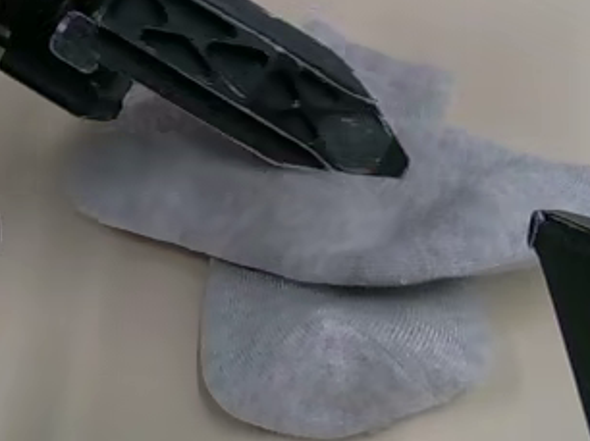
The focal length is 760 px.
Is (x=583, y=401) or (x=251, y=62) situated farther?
(x=251, y=62)

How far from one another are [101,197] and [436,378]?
12.3 centimetres

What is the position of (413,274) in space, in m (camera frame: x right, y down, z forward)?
(0.031, 0.014, 0.207)

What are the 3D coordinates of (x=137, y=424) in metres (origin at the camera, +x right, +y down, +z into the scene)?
(-0.041, 0.053, 0.199)

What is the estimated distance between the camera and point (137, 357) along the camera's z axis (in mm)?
211

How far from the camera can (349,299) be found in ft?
0.683

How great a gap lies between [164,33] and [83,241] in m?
0.087

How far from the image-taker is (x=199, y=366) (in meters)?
0.205

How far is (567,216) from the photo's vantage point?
0.101m

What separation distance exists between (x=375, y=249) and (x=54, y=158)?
125mm

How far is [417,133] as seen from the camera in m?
0.236

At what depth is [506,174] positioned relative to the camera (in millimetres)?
219

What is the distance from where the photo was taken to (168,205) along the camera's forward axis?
24.1 cm

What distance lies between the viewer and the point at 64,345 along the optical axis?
0.218 metres

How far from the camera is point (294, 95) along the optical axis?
188mm

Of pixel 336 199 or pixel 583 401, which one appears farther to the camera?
pixel 336 199

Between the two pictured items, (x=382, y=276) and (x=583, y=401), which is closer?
(x=583, y=401)

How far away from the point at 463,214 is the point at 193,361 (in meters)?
0.084

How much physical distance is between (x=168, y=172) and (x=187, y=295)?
48 mm

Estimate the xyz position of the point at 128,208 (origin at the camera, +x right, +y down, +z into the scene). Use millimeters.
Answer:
(-54, -4, 243)
